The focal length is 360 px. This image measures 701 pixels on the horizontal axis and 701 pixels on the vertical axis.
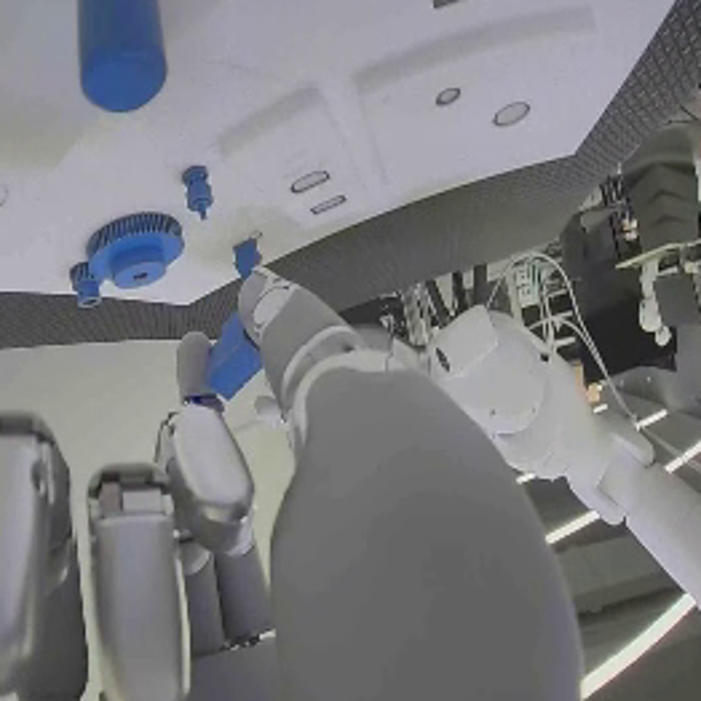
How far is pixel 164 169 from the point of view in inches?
6.26

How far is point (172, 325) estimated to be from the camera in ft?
1.41

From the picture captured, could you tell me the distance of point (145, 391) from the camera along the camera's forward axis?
1.07 meters

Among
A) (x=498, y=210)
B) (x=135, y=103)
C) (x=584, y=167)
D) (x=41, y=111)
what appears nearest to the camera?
(x=135, y=103)

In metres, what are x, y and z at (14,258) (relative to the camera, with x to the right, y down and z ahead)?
(-0.186, -0.053, 0.148)

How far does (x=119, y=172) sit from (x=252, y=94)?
0.07 m

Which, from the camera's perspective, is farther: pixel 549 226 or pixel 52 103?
pixel 549 226

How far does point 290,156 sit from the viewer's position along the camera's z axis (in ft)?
0.59

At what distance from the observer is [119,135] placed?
12.3 centimetres

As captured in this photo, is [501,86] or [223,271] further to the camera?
[223,271]

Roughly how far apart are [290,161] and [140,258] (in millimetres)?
99

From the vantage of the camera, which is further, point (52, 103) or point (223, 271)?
point (223, 271)

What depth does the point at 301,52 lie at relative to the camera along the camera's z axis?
0.420 feet

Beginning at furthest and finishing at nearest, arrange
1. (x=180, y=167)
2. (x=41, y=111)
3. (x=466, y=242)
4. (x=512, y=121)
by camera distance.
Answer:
(x=466, y=242) > (x=512, y=121) > (x=180, y=167) > (x=41, y=111)

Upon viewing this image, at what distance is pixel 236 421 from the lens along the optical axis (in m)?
1.30

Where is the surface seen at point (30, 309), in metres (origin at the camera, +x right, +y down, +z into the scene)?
(-0.248, -0.038, 0.214)

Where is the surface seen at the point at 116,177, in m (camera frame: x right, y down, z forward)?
(-0.108, -0.072, 0.145)

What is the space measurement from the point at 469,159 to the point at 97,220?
238 mm

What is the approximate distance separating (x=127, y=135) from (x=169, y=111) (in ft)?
0.07

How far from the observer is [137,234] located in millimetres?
180

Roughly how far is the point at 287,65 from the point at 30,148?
105mm

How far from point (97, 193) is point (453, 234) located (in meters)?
0.39

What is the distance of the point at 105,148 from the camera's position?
12.5 cm
